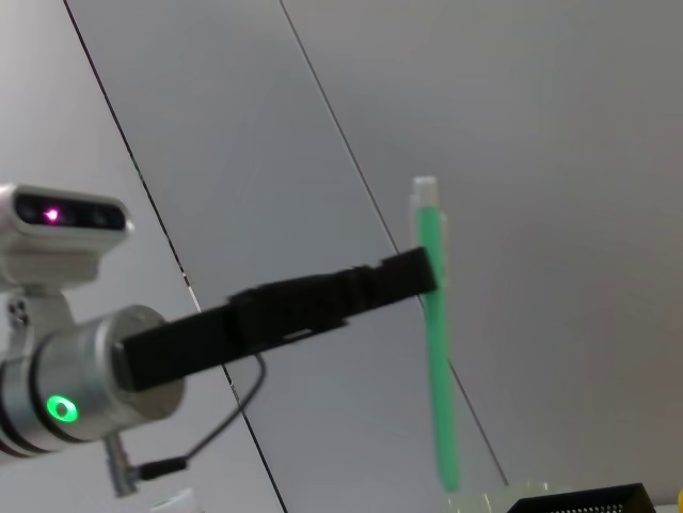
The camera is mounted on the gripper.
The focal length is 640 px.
Compute the depth of the pale grey wall seen at (534, 128) in camera coordinates. Answer in meters. Leave out the unit.
0.536
Depth comparison between the point at (514, 480) and the point at (307, 462): which is farther?
point at (307, 462)
Next: the point at (572, 279) or the point at (258, 27), which is closer to the camera?
point at (572, 279)
How far is the point at (415, 350) from where the picture was taken in meters? Leave out the unit.
0.687
Can you tell how far the point at (76, 114) is from the camera in meters? Leave out the unit.
0.954
Estimate the real-world distance between the point at (514, 480) and the point at (258, 27). Answer in meters. Leave out the unit.
0.547
depth of the point at (504, 27)
Answer in meters. Leave out the unit.
0.529
Taking depth into account, what's the distance between the pale grey wall seen at (534, 128) and the point at (504, 27) in meters? Leave out the unit.
0.085
